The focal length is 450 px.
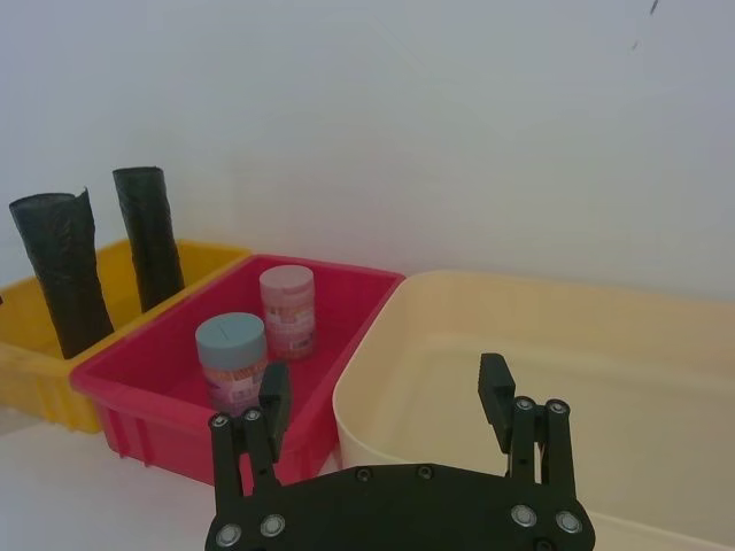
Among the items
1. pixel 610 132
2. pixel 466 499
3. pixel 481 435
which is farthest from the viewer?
pixel 610 132

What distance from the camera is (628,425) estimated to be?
1.142 ft

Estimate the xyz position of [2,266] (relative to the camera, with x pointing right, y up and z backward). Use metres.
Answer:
(-0.507, 0.012, -0.618)

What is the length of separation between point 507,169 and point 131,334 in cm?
35.9

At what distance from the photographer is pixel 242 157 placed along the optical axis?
20.61 inches

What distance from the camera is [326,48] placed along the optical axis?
0.44 meters

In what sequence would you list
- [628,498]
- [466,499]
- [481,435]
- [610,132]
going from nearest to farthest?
[466,499] → [628,498] → [481,435] → [610,132]

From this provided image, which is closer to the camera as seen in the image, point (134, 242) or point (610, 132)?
point (610, 132)

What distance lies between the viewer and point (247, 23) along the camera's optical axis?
458 millimetres

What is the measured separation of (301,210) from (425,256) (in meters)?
0.15

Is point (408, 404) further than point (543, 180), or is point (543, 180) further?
point (543, 180)

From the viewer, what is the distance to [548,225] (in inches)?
17.37

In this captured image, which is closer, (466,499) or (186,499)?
(466,499)

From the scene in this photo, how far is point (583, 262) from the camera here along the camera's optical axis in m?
0.44

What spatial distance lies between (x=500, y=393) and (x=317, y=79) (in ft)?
1.31

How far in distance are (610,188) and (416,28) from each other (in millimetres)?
230

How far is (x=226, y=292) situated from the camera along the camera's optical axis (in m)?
0.45

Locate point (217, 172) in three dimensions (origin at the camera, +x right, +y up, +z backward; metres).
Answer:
(-0.183, 0.124, -0.543)

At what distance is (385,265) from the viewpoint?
51.6 centimetres

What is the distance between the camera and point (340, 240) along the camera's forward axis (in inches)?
20.61

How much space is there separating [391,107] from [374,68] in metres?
0.04

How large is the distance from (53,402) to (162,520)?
0.14m

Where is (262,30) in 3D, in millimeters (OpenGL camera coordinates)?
(-109, 250, -456)
